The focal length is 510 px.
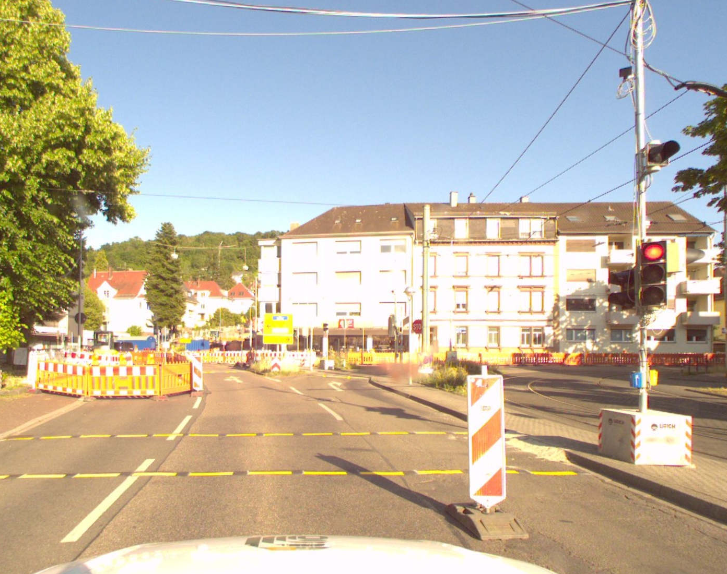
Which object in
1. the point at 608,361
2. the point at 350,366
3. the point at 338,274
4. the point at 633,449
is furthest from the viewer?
the point at 338,274

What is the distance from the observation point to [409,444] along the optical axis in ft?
25.9

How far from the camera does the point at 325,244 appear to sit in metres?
50.0

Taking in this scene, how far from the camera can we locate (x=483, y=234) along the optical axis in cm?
5066

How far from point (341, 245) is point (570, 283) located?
21.3 metres

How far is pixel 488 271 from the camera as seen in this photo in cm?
5021

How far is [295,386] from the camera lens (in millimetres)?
19566

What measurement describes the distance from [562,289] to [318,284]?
22466mm

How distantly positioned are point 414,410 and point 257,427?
443 cm

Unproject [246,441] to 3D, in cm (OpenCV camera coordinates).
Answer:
(-191, 246, 780)

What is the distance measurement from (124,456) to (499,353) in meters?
39.3

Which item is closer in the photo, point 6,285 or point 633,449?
point 633,449

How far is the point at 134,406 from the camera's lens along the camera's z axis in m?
12.3

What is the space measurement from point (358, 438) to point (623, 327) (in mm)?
48645

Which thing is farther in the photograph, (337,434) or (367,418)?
(367,418)

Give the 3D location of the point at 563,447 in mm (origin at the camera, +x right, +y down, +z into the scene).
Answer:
(2773, 2280, 7552)

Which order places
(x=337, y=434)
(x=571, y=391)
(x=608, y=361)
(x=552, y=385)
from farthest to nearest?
(x=608, y=361) > (x=552, y=385) > (x=571, y=391) > (x=337, y=434)

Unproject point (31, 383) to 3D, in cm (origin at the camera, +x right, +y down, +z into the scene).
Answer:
(-1131, 318, 1544)

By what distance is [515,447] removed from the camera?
7932 mm

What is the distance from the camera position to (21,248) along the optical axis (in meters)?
15.1

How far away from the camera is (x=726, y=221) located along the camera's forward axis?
1696 cm

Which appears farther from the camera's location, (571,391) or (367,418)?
(571,391)

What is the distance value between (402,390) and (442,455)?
990cm
